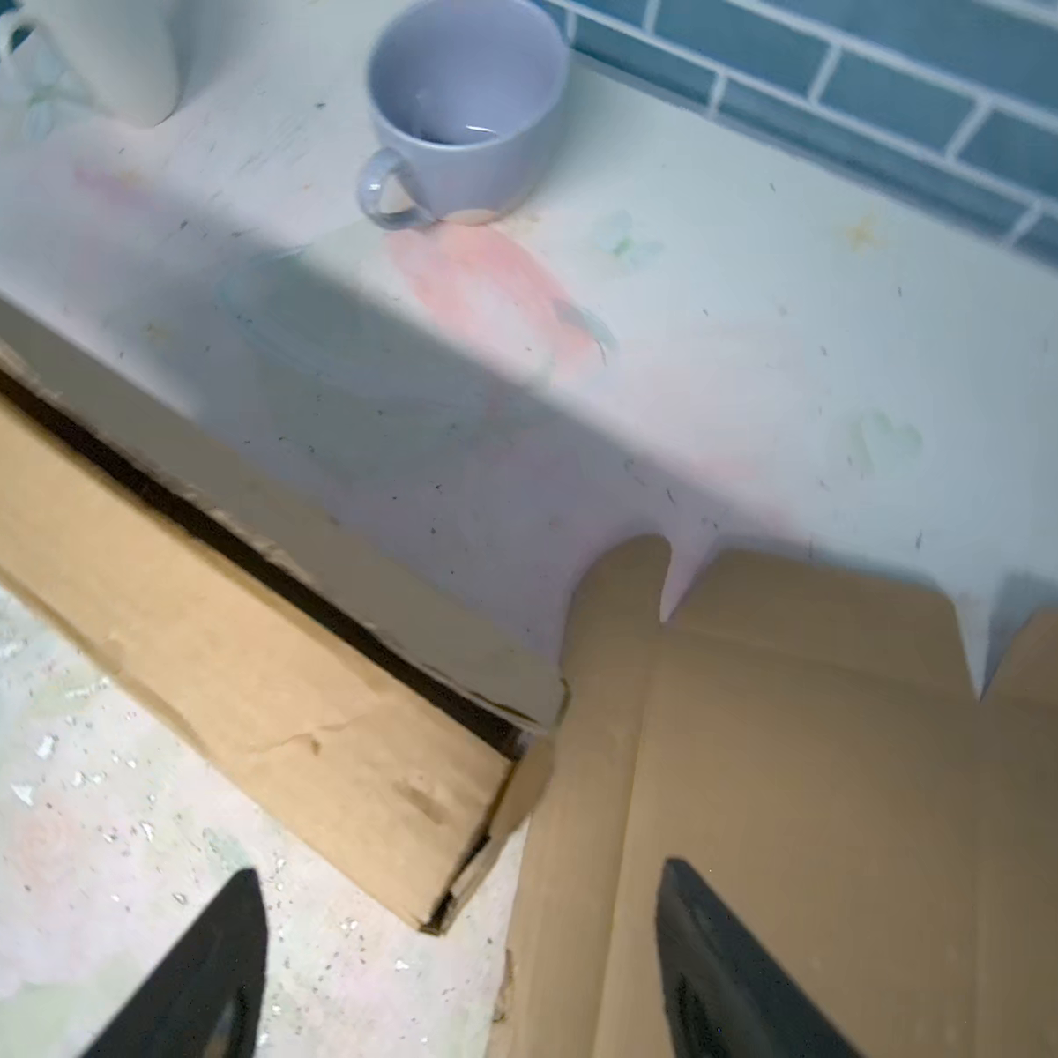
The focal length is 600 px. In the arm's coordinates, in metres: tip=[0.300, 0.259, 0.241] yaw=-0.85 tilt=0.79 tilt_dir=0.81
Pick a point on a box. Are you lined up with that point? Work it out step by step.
Box: pixel (1003, 872)
Spot straight below the gripper: (467, 846)
Gap right in the image ≈ 0.243 m
Gap up in the image ≈ -0.027 m
Image right, in the arm's axes = (cos(yaw), sin(yaw)) = (cos(-0.85), sin(-0.85)) = (0.660, -0.751)
Image up, in the arm's axes = (-sin(yaw), cos(yaw)) = (0.751, 0.660)
Move = gap right × image right + gap up × image up = 0.243 × (0.660, -0.751) + (-0.027) × (0.751, 0.660) = (0.140, -0.200) m
Goal = tip + move = (0.300, 0.259) + (0.140, -0.200) = (0.440, 0.059) m
Distance to move = √(0.140² + (-0.200)²) = 0.244 m
Lined up (within 0.02 m)? 0.244 ≥ 0.02, so no
